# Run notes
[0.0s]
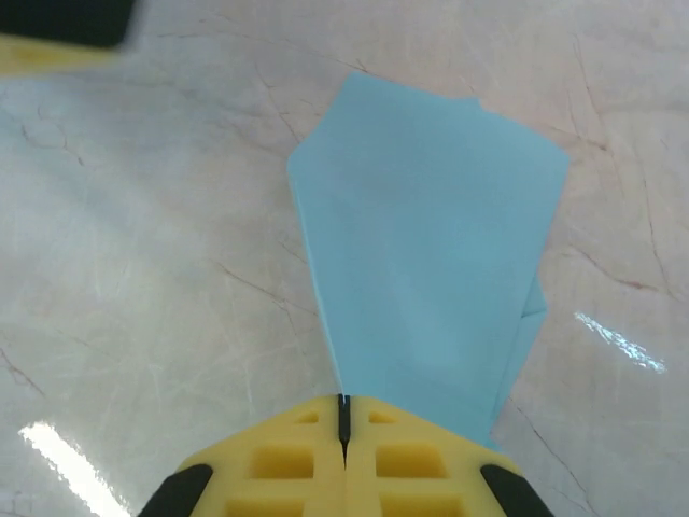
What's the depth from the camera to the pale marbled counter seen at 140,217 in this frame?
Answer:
Roughly 14.7 cm
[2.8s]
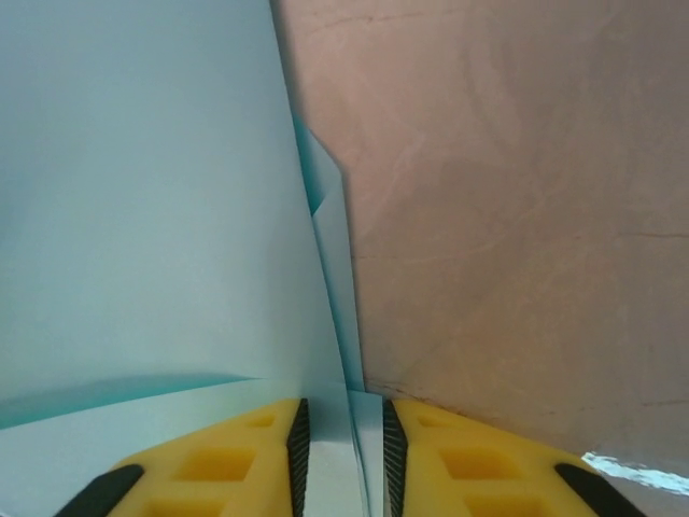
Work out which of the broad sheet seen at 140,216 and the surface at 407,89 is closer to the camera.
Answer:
The surface at 407,89
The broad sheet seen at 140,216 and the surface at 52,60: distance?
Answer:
Roughly 3.3 cm
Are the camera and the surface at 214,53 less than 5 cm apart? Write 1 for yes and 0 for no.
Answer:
0
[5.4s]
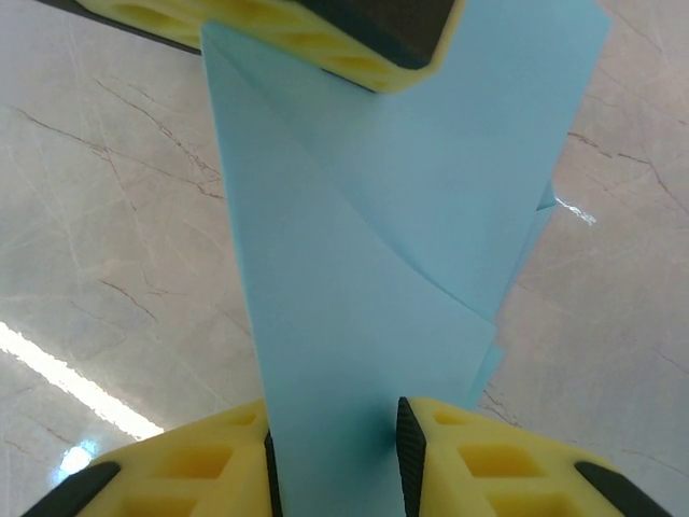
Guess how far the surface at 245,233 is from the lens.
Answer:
Roughly 11.3 cm
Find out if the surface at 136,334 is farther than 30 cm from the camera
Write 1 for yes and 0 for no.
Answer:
0
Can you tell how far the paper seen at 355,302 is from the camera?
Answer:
Roughly 11.3 cm
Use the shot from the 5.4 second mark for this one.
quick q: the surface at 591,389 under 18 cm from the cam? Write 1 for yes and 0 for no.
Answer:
1
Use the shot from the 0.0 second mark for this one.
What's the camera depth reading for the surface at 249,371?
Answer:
Roughly 12.7 cm
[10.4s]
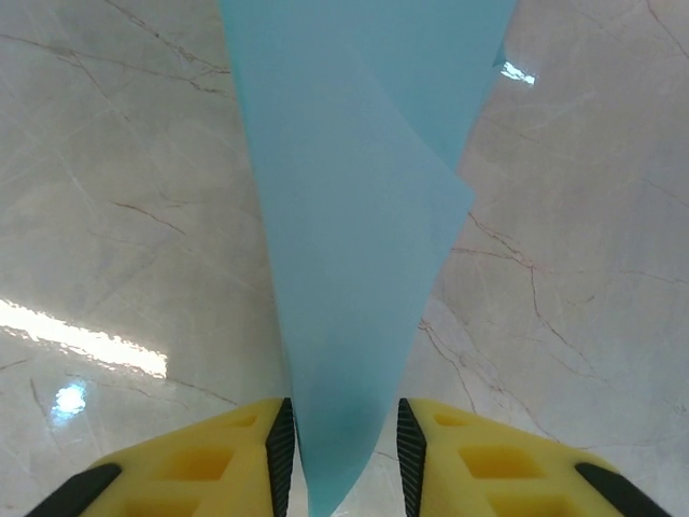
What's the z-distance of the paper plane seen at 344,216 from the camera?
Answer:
Roughly 11.5 cm
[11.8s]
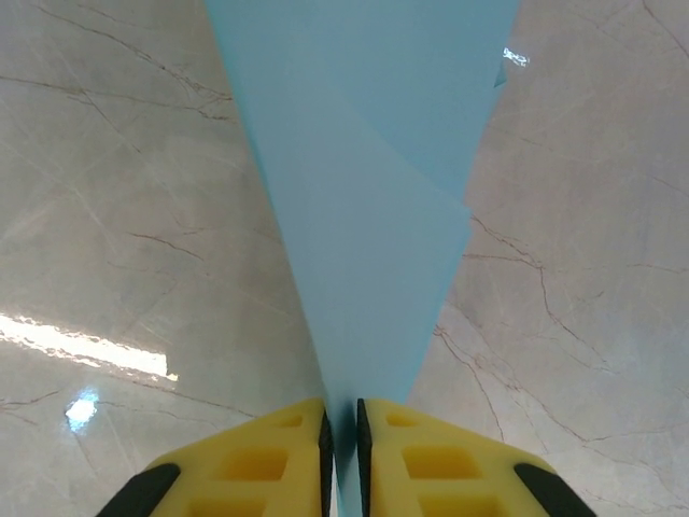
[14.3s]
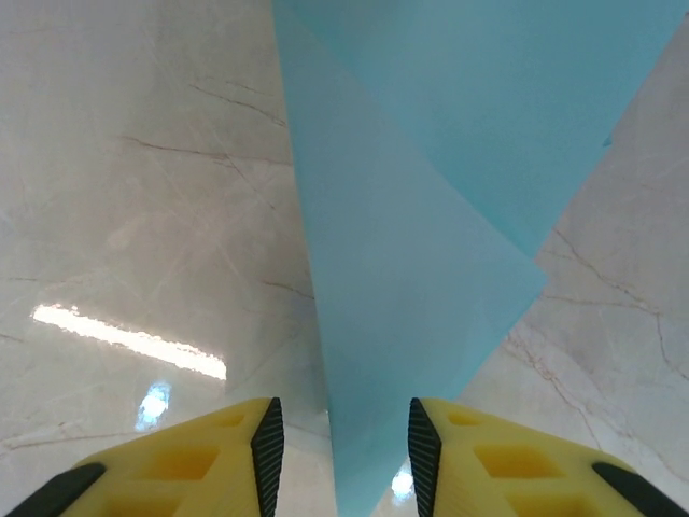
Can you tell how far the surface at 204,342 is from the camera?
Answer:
Roughly 11.9 cm
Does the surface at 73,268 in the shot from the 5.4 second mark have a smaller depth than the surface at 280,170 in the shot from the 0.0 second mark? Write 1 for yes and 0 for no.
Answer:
1
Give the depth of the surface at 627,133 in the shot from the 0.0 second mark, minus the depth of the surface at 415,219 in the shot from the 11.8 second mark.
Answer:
3.8 cm
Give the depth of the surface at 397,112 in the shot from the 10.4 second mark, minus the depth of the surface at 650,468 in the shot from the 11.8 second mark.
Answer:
-3.4 cm
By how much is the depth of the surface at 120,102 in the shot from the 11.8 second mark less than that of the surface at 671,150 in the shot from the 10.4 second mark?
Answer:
2.9 cm
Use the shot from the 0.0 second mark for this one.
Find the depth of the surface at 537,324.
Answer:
Roughly 13.2 cm
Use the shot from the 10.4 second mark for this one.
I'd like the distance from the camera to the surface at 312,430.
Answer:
Roughly 11.9 cm
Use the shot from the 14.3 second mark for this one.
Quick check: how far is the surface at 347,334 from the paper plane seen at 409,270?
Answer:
Roughly 2.5 cm
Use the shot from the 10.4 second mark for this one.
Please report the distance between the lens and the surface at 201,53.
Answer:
Roughly 10.4 cm
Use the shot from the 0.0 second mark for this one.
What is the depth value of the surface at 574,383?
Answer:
Roughly 12.5 cm
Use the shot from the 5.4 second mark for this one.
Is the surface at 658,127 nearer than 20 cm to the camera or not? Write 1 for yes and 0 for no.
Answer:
1
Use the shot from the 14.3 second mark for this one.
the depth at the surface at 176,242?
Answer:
Roughly 11.6 cm
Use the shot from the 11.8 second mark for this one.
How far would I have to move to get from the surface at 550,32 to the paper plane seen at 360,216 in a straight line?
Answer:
Roughly 7.7 cm
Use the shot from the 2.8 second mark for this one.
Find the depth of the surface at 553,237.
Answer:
Roughly 6.3 cm
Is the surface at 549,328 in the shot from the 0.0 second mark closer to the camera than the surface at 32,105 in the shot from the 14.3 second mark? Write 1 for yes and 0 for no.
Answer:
0
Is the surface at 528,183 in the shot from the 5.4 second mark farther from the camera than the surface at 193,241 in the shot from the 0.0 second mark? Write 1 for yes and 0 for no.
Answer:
0
